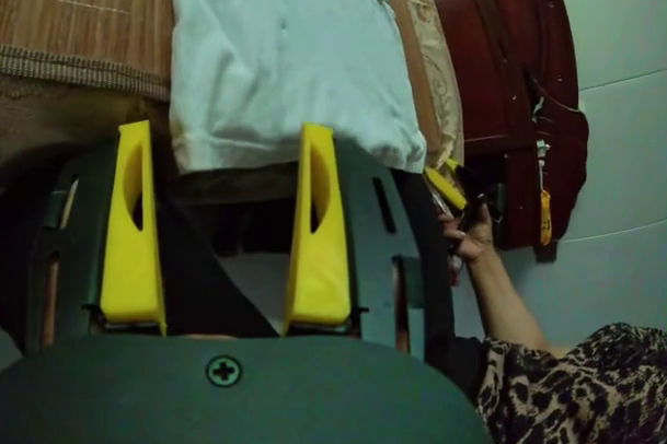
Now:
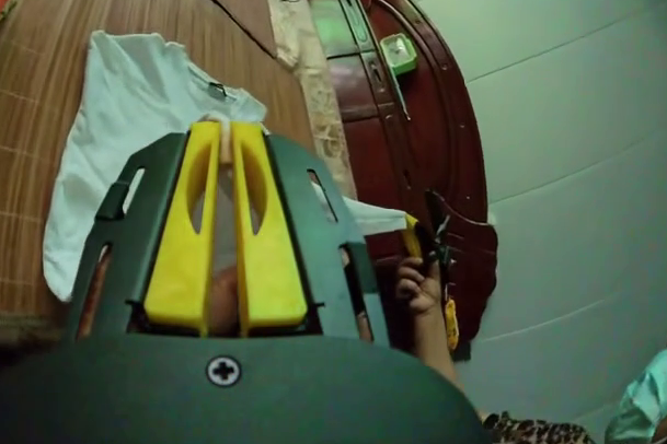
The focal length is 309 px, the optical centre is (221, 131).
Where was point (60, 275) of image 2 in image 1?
[196, 19]
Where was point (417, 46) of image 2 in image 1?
out of view
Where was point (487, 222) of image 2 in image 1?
[579, 109]
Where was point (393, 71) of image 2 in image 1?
out of view
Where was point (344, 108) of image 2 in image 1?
out of view
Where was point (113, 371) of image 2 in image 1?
on the gripper
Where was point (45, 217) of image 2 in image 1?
out of view
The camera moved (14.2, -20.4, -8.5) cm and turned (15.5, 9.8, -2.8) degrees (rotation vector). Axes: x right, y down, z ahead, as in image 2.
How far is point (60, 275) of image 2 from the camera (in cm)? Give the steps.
Same point in image 1: (196, 19)
Lens distortion: too large to triangulate
Depth by eye ≈ 33.2 cm
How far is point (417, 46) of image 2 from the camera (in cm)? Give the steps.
Same point in image 1: out of view, so can't triangulate
Depth by eye ≈ 154.5 cm
